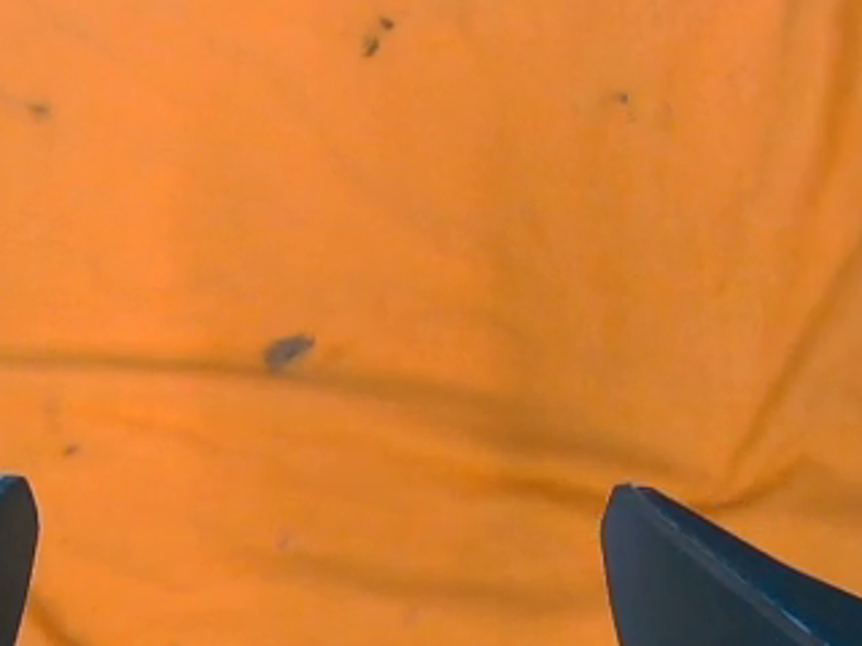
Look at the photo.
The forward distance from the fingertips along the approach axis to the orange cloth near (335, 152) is 0.23 meters.
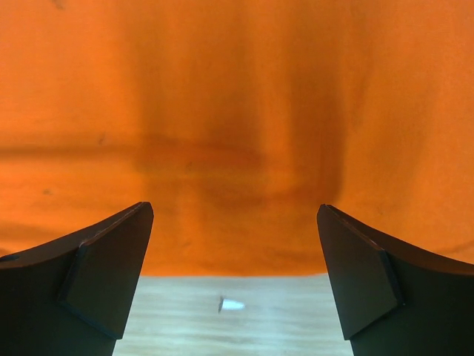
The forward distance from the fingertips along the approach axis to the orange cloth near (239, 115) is 0.04 meters.
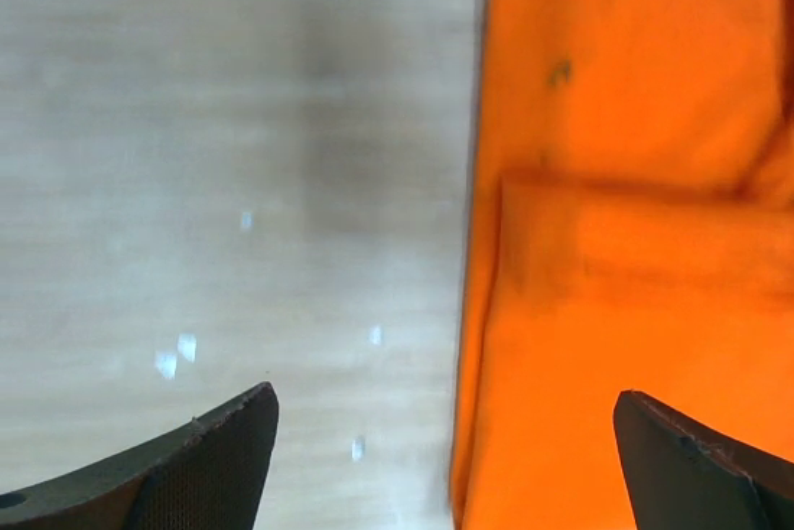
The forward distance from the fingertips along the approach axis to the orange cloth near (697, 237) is 0.07 meters.
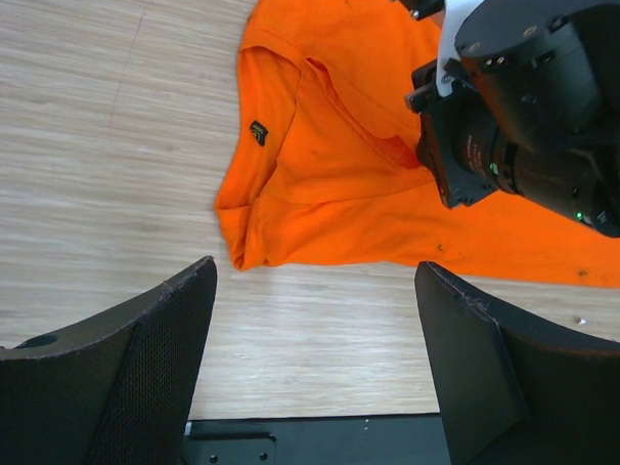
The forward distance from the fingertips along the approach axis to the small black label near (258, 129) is 0.21 meters.
